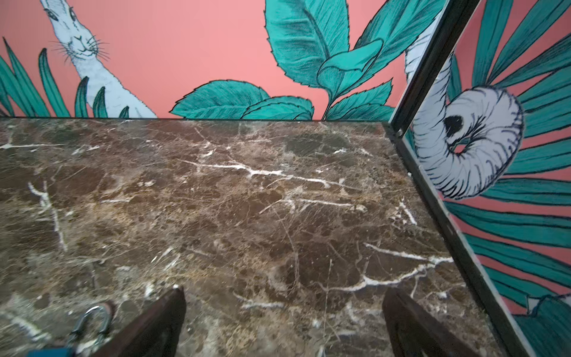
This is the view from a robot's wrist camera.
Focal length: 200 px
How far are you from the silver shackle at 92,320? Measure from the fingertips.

10.1in

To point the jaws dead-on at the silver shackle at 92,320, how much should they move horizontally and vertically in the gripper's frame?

8.1in left, 5.2in down

